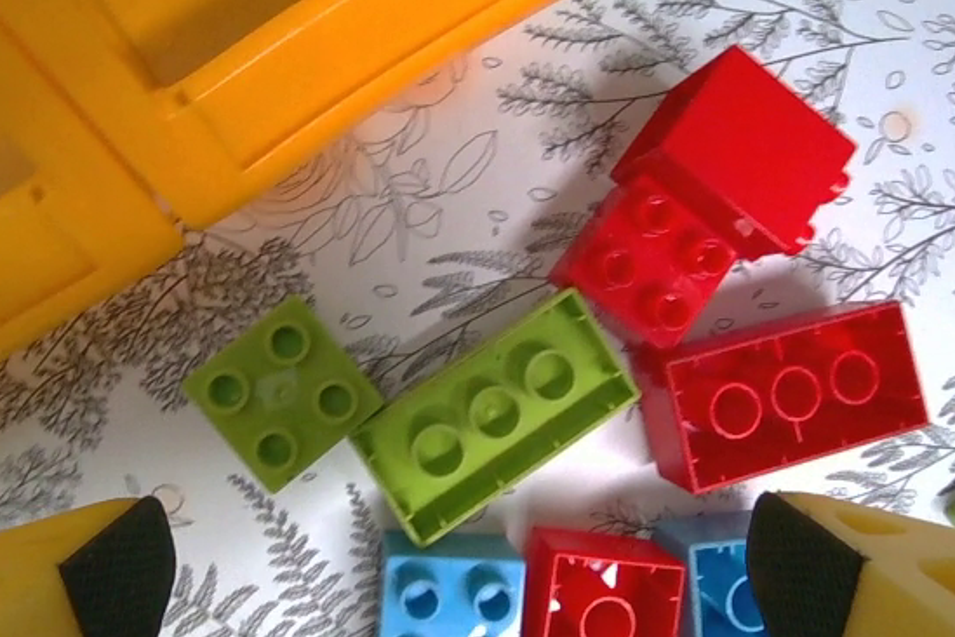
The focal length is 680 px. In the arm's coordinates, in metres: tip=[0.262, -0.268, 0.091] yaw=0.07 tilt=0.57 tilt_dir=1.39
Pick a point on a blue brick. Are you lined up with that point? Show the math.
Blue brick: pixel (449, 630)
Where the gripper would land: (412, 453)
Offset right in the image: about 0.007 m
Offset up in the image: about -0.040 m
Image right, in the arm's axes = (cos(yaw), sin(yaw)) = (cos(0.07), sin(0.07)) = (0.998, 0.070)
Image up, in the arm's axes = (-sin(yaw), cos(yaw)) = (-0.070, 0.998)
Move = offset right * image right + offset up * image up = 0.007 * (0.998, 0.070) + (-0.040) * (-0.070, 0.998) = (0.010, -0.039) m
Target = tip + move = (0.262, -0.268) + (0.010, -0.039) = (0.272, -0.307) m
Distance to move = sqrt(0.010^2 + (-0.039)^2) = 0.040 m
Lined up (within 0.02 m)? 0.040 >= 0.02, so no
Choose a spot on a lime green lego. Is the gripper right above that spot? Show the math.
Lime green lego: pixel (480, 425)
Where the gripper would land: (412, 453)
Offset right in the image: about 0.016 m
Offset up in the image: about 0.006 m
Image right, in the arm's axes = (cos(yaw), sin(yaw)) = (cos(0.07), sin(0.07)) = (0.998, 0.070)
Image up, in the arm's axes = (-sin(yaw), cos(yaw)) = (-0.070, 0.998)
Move = offset right * image right + offset up * image up = 0.016 * (0.998, 0.070) + 0.006 * (-0.070, 0.998) = (0.016, 0.007) m
Target = tip + move = (0.262, -0.268) + (0.016, 0.007) = (0.278, -0.261) m
Distance to move = sqrt(0.016^2 + 0.007^2) = 0.017 m
Lined up (within 0.02 m)? 0.017 < 0.02, so yes
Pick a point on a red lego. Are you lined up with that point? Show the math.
Red lego: pixel (743, 404)
Where the gripper would land: (412, 453)
Offset right in the image: about 0.078 m
Offset up in the image: about 0.010 m
Image right, in the arm's axes = (cos(yaw), sin(yaw)) = (cos(0.07), sin(0.07)) = (0.998, 0.070)
Image up, in the arm's axes = (-sin(yaw), cos(yaw)) = (-0.070, 0.998)
Move = offset right * image right + offset up * image up = 0.078 * (0.998, 0.070) + 0.010 * (-0.070, 0.998) = (0.077, 0.015) m
Target = tip + move = (0.262, -0.268) + (0.077, 0.015) = (0.339, -0.253) m
Distance to move = sqrt(0.077^2 + 0.015^2) = 0.078 m
Lined up (within 0.02 m)? 0.078 >= 0.02, so no
